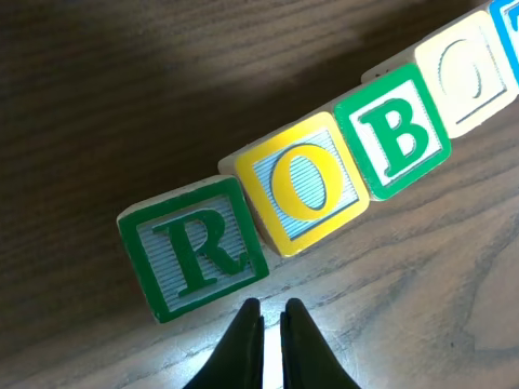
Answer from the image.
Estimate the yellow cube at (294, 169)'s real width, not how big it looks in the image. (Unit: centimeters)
3.0
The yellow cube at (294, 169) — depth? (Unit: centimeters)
9.0
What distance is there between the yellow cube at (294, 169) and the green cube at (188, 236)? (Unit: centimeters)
3.1
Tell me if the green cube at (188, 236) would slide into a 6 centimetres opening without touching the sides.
yes
